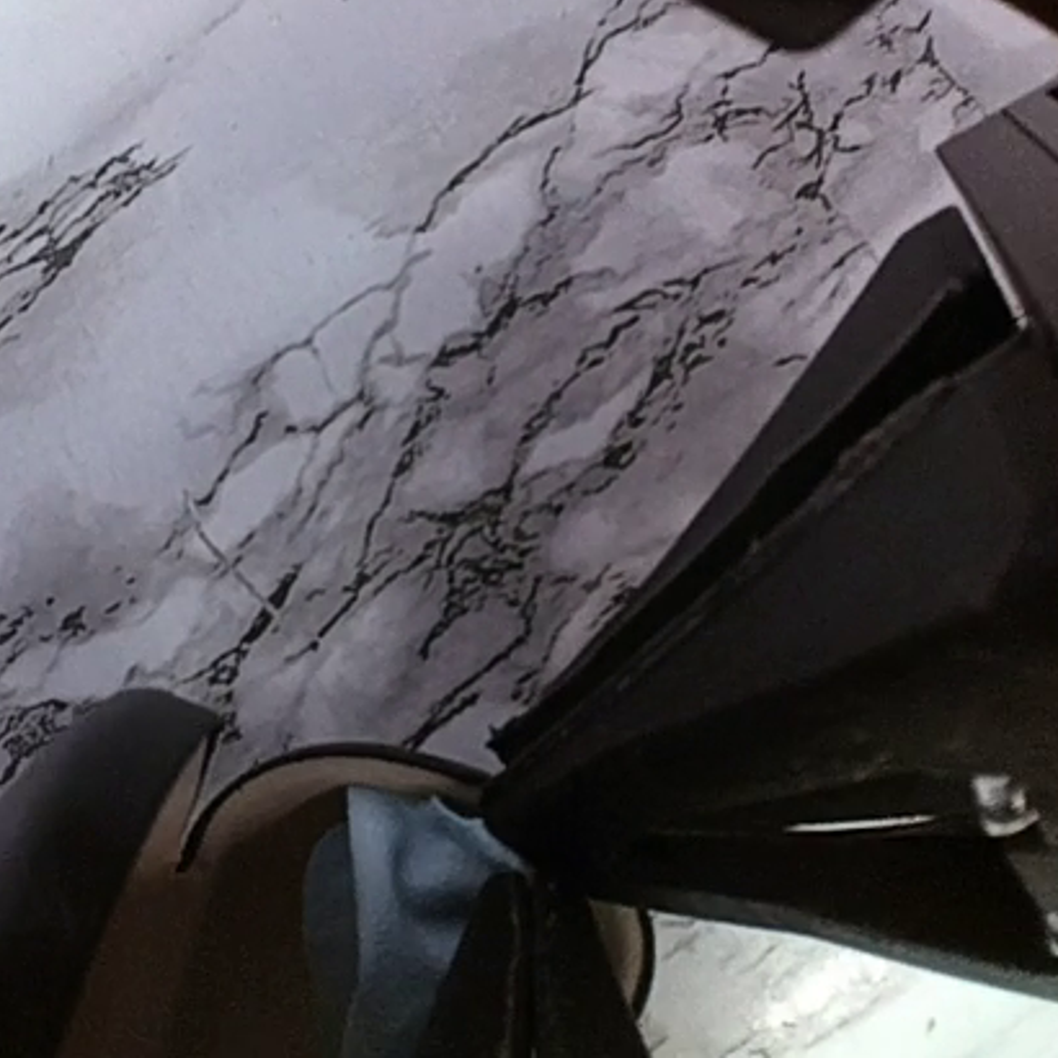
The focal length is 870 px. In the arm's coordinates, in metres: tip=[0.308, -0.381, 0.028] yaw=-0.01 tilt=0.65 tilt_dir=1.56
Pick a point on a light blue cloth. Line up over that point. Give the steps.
Light blue cloth: pixel (396, 878)
Where the gripper would land: (533, 873)
Error right in the picture ≈ -0.016 m
Error up in the picture ≈ 0.004 m
Picture right, in the arm's axes = (cos(yaw), sin(yaw)) = (cos(-0.01), sin(-0.01)) = (1.000, -0.010)
Picture up, in the arm's axes = (-sin(yaw), cos(yaw)) = (0.010, 1.000)
Move = error right × picture right + error up × picture up = -0.016 × (1.000, -0.010) + 0.004 × (0.010, 1.000) = (-0.016, 0.004) m
New position = tip + move = (0.308, -0.381) + (-0.016, 0.004) = (0.292, -0.377) m
Length of the move = √((-0.016)² + 0.004²) = 0.016 m
Lined up already (within 0.02 m)? 0.016 < 0.02, so yes
